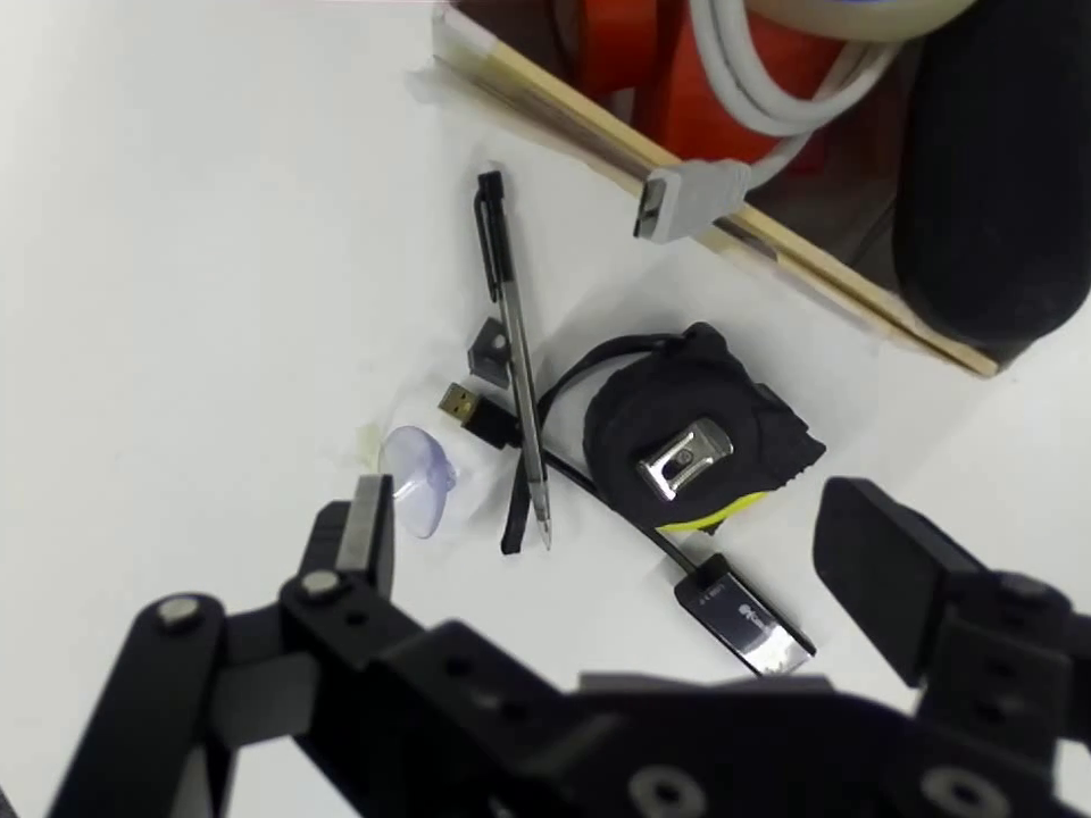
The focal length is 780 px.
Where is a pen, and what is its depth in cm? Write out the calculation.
Location: (492, 191)
Opposite edges: (484, 172), (539, 524)
Apparent size = √((539 − 484)² + (524 − 172)²) = 356 px
Actual size ≈ 13.8 cm
Distance from the camera = focal length × actual size / apparent size = 780 × 13.8 / 356 = 30.2 cm
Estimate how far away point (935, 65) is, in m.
0.20
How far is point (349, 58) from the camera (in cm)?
27.0
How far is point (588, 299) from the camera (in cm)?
29.9
